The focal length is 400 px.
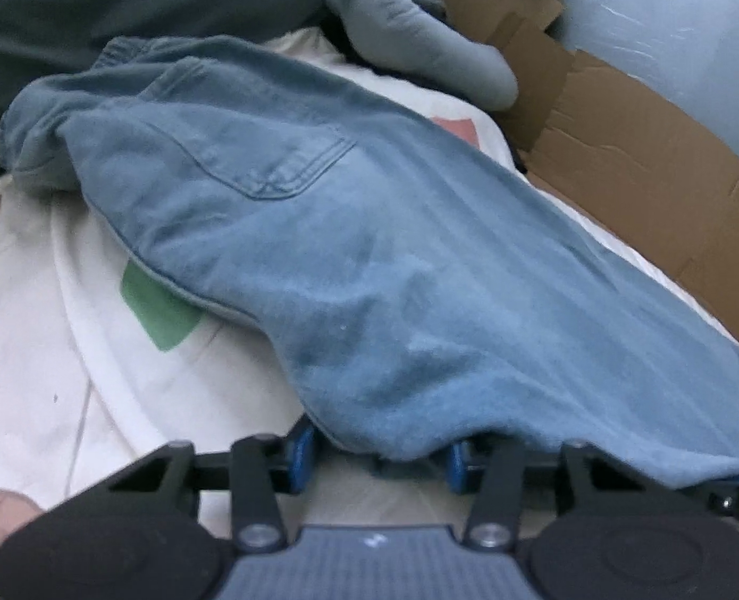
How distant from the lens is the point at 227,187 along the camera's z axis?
0.19 meters

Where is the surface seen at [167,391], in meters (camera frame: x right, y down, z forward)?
(-0.080, 0.035, 0.139)

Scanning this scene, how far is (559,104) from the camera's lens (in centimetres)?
50.9

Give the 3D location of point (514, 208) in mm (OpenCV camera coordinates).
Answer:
(123, -79, 316)

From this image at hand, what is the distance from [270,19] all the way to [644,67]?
52.3cm

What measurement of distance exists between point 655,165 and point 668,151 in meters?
0.03

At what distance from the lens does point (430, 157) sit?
30.8cm

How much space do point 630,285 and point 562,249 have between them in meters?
0.10

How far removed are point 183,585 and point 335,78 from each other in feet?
1.19

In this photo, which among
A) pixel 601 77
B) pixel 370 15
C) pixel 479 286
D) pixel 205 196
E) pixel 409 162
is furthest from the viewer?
pixel 601 77

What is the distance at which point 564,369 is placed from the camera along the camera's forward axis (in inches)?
8.17

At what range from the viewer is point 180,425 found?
132mm

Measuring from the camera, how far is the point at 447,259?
0.24m

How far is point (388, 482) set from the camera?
0.15 meters

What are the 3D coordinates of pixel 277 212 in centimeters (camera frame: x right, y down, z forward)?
(-4.6, -4.4, 19.2)

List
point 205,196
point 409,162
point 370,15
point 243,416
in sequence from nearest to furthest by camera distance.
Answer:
point 243,416, point 205,196, point 409,162, point 370,15

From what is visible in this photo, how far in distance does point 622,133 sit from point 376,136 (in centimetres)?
40.8

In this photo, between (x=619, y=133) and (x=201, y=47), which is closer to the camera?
(x=201, y=47)

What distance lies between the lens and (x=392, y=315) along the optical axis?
15.6 cm

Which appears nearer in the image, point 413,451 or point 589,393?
point 413,451

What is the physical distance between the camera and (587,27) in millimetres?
434

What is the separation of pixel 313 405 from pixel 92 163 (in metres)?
0.17

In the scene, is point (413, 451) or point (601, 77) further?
point (601, 77)
